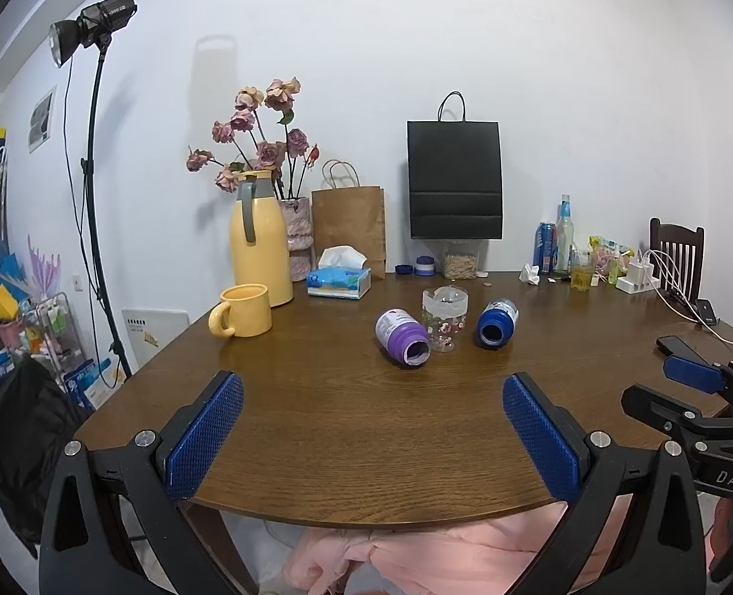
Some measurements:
The camera is separated from the spot at pixel (627, 210) by 32.0 in.
Measured from the camera, the closer of the spot at pixel (227, 109) and the spot at pixel (428, 39) is the spot at pixel (428, 39).
The spot at pixel (430, 267) lies at roughly 35.3 in from the camera.
A straight line from the spot at pixel (544, 438) to the spot at pixel (227, 109) would be 43.4 in long.
Relative to the camera, the spot at pixel (544, 438) sits at a depth of 2.9 in.
The actual distance between the spot at pixel (286, 51) and the spot at pixel (627, 210) is close to 52.6 in.
The nearer to the camera, of the spot at pixel (286, 51) and the spot at pixel (252, 236), is the spot at pixel (252, 236).
